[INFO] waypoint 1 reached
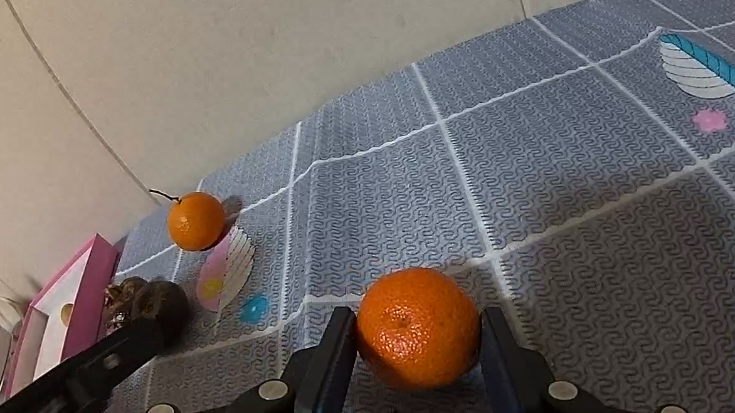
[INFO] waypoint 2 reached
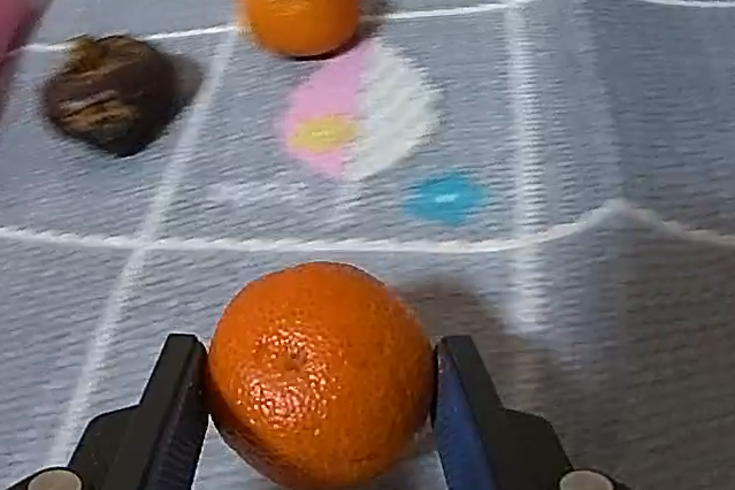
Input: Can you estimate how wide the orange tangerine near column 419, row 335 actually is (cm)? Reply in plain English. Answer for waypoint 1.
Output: Close to 3.6 centimetres.
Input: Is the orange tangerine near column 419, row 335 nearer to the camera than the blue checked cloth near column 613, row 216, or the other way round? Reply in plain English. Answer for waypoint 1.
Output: The closer one is the orange tangerine.
